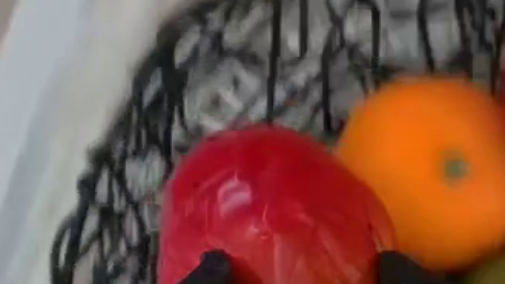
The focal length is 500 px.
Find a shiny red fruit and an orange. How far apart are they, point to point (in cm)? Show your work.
Shiny red fruit: at (280, 261), depth ≈ 9.8 cm
Orange: at (433, 171), depth ≈ 17.5 cm
Gap in the image plane ≈ 6.2 cm
Depth gap = 17.5 - 9.8 = 7.7 cm
Distance = √(gap in the image plane² + depth gap²) = √(6.2² + 7.7²) = 9.9 cm
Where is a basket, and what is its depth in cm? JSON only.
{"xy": [218, 95], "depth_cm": 27.8}
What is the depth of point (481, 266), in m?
0.184
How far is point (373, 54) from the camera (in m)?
0.259
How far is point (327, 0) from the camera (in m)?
0.265
